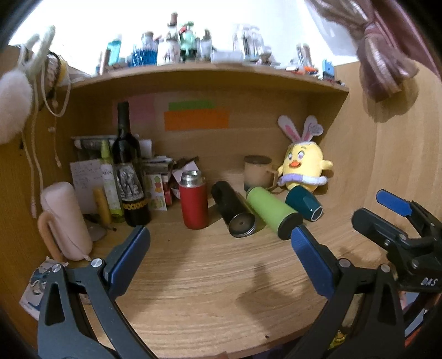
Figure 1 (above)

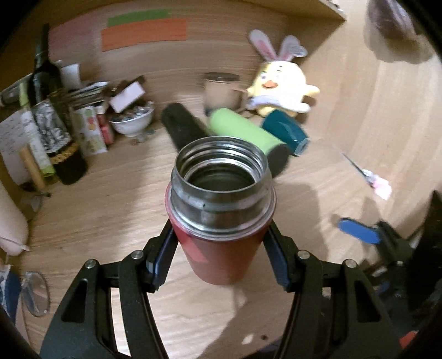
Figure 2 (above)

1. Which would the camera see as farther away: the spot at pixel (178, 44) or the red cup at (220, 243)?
spot at pixel (178, 44)
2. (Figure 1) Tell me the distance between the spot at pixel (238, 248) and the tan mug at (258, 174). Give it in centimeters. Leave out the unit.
26.4
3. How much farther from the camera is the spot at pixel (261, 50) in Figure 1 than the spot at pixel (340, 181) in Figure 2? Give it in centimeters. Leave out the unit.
16.2
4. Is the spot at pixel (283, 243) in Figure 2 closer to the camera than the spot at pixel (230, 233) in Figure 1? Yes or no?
yes
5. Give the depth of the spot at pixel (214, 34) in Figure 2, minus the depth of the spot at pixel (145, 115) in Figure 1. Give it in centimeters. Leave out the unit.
-15.1
